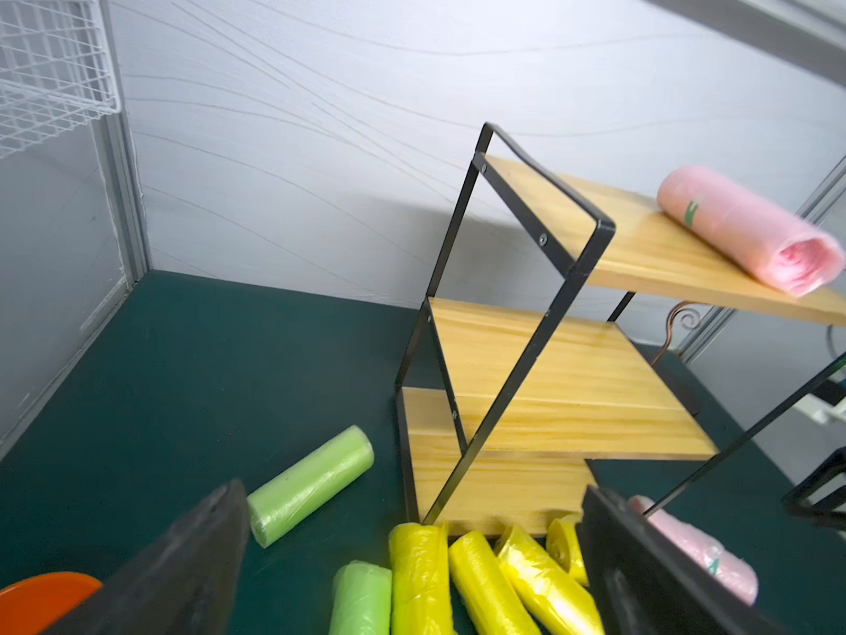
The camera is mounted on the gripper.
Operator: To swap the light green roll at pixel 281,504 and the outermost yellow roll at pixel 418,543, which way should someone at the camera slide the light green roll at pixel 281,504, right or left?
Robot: right
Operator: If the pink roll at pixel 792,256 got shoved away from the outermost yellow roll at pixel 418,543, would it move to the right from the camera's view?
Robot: yes
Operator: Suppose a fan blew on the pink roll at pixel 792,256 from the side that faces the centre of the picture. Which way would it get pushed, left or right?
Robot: right
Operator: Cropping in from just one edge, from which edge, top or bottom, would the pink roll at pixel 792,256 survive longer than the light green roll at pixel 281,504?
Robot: bottom
